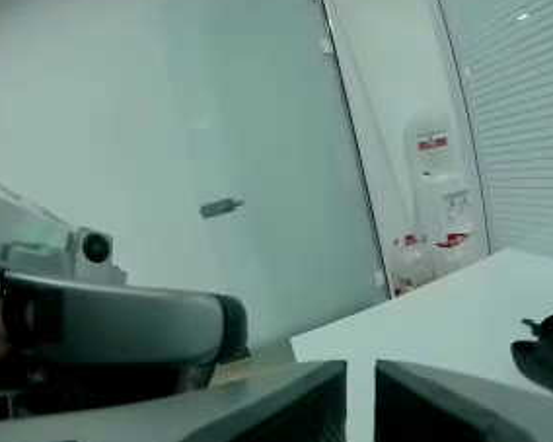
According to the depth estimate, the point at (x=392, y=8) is 164 centimeters from the camera.
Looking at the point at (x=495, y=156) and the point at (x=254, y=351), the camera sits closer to the point at (x=495, y=156).
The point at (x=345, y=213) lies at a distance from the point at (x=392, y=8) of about 148 centimeters.
